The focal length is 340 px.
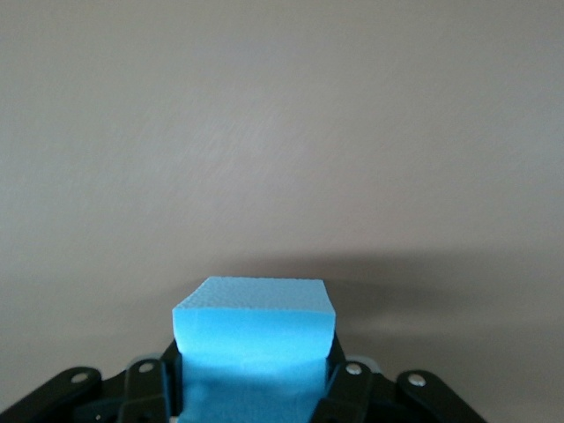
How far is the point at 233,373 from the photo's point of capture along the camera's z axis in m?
0.12

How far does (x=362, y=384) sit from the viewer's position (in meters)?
0.11

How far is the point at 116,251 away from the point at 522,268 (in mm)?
216

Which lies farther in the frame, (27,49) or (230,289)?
(27,49)

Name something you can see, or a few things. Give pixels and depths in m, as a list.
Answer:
- blue block (253, 330): 0.123 m

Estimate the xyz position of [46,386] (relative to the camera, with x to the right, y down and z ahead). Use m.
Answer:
(-0.073, 0.053, 0.104)

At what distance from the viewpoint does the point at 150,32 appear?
0.603ft

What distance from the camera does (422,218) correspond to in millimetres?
179

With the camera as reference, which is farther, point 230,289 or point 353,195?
point 353,195

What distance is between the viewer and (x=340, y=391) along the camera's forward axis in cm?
10.1

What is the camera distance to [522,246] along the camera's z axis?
177 millimetres

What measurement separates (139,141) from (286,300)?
118 mm

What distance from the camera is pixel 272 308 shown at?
0.415 ft

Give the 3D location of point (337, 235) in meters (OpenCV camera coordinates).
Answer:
(0.028, 0.012, 0.181)

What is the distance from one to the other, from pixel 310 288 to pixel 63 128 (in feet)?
0.52

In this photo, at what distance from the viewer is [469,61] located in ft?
0.58

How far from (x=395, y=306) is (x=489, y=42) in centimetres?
14.7

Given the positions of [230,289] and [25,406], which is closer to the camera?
[25,406]
